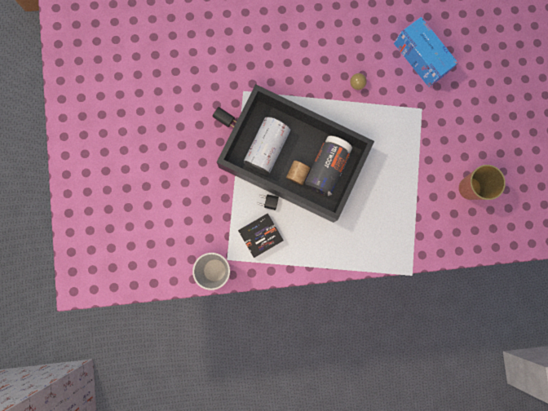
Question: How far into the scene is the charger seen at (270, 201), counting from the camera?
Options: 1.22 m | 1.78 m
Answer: 1.22 m

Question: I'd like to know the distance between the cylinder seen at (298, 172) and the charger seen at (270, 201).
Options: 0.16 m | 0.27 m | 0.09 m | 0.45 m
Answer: 0.09 m

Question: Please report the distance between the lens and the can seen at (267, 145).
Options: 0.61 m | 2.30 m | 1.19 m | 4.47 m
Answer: 1.19 m

